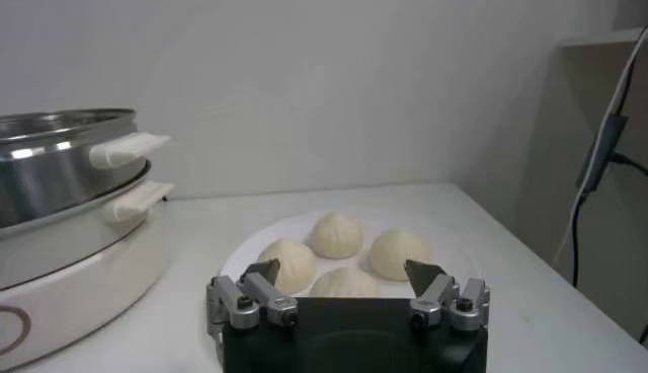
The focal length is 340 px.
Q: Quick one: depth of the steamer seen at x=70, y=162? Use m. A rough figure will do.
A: Roughly 0.31 metres.
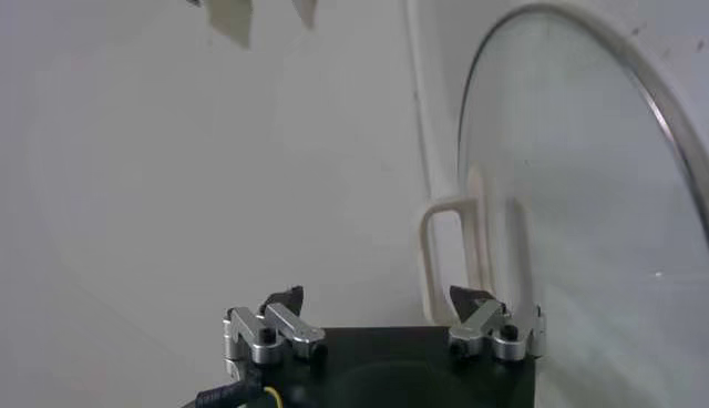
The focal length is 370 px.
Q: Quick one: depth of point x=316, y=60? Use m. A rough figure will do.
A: Roughly 0.59 metres.
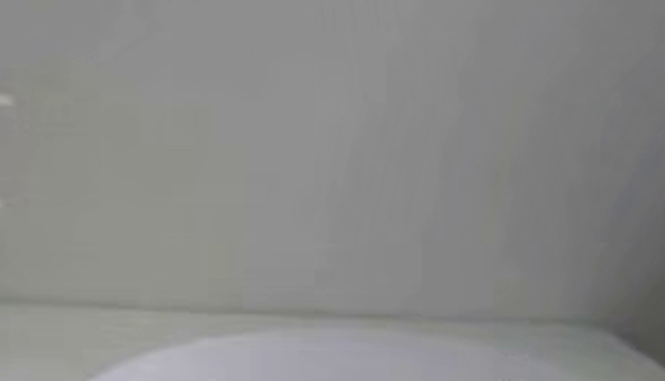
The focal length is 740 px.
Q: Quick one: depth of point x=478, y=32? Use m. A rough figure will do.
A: Roughly 0.71 metres.
